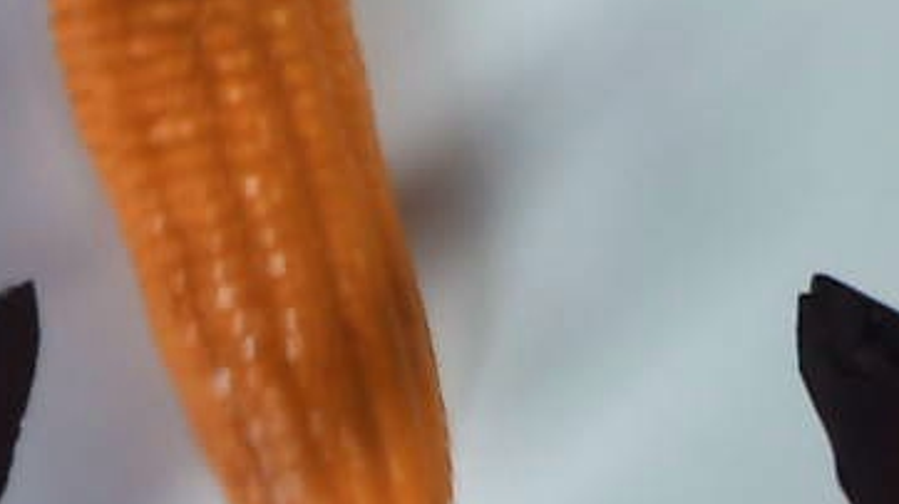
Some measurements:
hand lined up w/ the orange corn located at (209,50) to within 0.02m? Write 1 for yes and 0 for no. 0
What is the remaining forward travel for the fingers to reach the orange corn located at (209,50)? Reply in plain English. Along where the gripper points, the separation between its tips and the orange corn located at (209,50) is 4.4cm.
